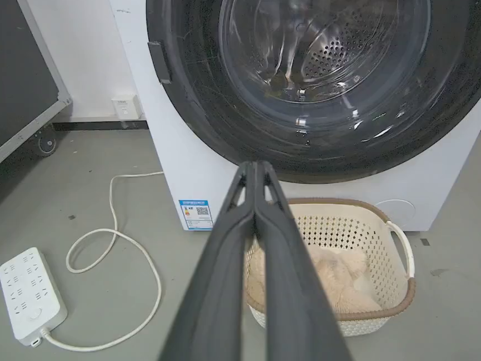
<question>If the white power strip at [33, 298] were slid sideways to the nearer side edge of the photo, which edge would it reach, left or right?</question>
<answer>left</answer>
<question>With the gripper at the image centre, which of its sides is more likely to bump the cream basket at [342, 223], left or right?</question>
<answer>right</answer>
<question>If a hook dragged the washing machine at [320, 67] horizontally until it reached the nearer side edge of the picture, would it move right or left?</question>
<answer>right</answer>
